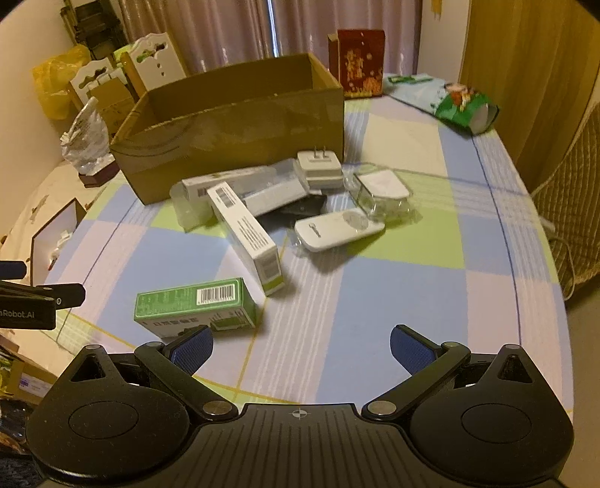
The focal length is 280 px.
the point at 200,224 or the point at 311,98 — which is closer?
the point at 311,98

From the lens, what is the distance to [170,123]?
0.301 m

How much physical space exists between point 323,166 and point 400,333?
0.281m

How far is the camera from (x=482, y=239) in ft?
1.019

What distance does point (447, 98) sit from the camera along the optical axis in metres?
0.437

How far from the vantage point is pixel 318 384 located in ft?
0.790

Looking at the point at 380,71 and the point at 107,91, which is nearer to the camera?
the point at 380,71

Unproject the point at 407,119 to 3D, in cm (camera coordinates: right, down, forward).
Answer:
(21.4, -28.0, 47.8)

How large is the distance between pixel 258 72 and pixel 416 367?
535 millimetres

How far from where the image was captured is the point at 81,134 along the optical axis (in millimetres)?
853

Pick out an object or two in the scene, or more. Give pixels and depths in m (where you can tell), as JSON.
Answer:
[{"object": "green box", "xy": [195, 304], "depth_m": 0.235}, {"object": "white plug adapter", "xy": [319, 169], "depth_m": 0.348}, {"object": "open cardboard box", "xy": [233, 127], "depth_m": 0.330}, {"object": "white medicine box", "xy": [247, 236], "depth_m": 0.255}, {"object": "wicker chair", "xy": [570, 195]}, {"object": "green snack bag", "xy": [465, 105], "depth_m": 0.406}]

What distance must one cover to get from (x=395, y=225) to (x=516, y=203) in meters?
0.231

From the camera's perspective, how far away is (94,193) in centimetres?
90.5

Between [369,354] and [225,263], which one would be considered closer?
[369,354]

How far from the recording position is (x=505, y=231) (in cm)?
31.3

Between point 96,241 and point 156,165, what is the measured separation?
167 mm

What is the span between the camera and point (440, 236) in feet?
1.048

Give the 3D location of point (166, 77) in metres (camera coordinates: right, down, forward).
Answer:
(-0.638, -0.877, 1.024)
